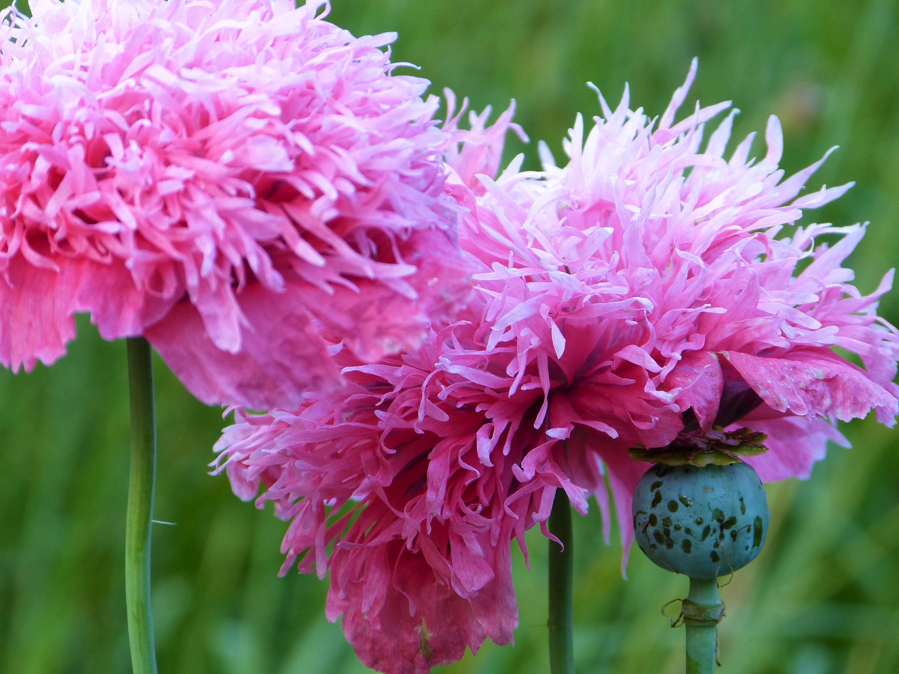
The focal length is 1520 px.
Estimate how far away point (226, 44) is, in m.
0.273
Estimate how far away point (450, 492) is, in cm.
30.4
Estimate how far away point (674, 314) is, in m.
0.297
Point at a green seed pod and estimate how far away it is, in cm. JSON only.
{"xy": [701, 517], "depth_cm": 29.4}
